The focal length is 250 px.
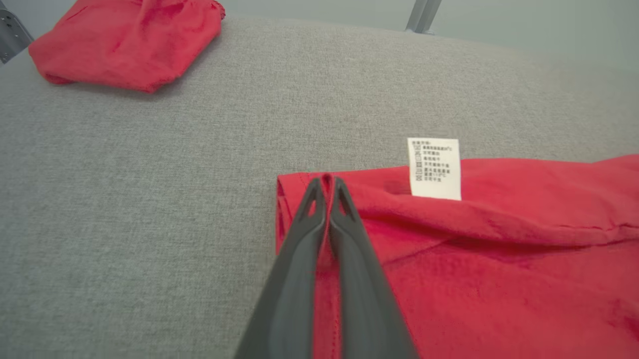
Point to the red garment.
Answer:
[499,279]

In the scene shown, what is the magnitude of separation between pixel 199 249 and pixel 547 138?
0.296 m

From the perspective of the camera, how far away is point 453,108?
22.4 cm

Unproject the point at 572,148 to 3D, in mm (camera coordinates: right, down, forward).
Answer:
(232, -21, 211)

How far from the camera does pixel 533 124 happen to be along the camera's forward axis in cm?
22.6

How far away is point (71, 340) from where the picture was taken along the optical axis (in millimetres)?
101

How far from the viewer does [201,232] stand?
13.3cm

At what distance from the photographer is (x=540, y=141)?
21.1cm

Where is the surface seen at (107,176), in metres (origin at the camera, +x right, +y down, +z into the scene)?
(-0.131, 0.003, 0.146)

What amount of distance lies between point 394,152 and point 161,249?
0.534ft

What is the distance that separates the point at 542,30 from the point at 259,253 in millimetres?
921

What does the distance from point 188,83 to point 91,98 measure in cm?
7.4

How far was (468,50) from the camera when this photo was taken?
1.015 feet

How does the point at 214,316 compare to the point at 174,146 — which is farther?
the point at 174,146

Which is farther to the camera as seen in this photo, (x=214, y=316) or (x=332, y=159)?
(x=332, y=159)

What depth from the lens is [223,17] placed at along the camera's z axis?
0.873ft

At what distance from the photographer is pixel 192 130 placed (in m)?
0.172

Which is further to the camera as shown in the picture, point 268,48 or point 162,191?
point 268,48
